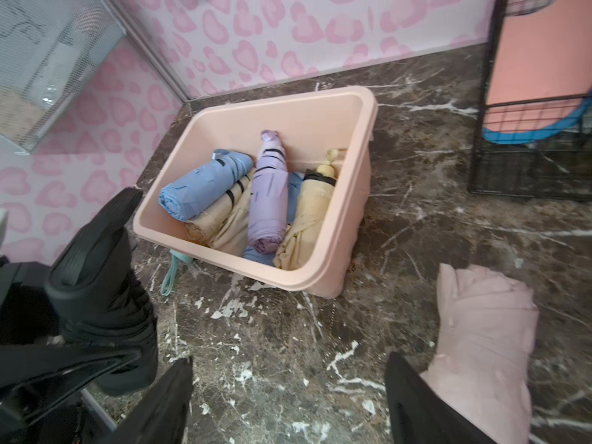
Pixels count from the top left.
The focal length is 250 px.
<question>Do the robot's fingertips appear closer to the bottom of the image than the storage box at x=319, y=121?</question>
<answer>yes</answer>
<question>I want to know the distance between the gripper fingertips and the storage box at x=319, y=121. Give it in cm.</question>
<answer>29.6</answer>
